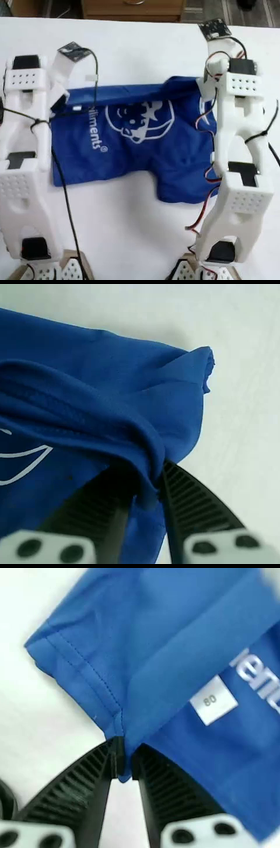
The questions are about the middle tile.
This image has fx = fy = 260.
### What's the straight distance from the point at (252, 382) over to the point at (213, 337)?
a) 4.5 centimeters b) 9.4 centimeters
a

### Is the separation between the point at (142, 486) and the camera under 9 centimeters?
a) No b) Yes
a

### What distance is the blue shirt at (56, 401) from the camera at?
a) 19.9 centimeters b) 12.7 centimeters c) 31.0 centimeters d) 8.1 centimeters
b

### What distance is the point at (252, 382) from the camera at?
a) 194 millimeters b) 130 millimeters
a

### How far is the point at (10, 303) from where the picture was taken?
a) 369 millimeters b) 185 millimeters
b

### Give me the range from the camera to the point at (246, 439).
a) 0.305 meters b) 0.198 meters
b

